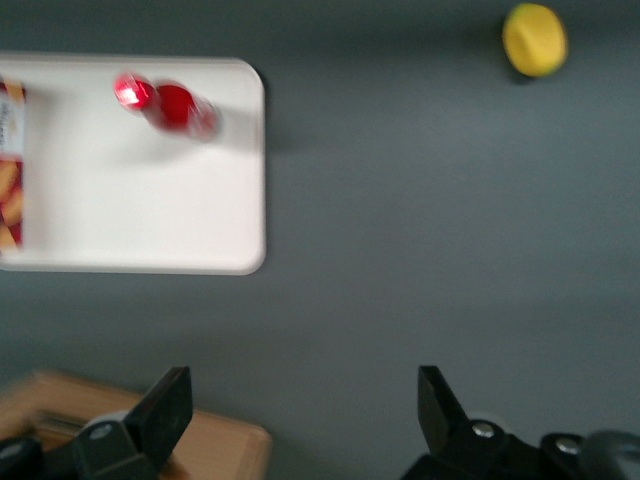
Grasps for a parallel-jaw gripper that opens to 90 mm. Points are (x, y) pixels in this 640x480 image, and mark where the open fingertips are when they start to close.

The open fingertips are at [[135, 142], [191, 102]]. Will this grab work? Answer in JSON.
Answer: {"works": false, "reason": "slips"}

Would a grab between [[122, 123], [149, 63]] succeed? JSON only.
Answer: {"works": true}

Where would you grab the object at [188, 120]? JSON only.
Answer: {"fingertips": [[134, 64], [160, 134]]}

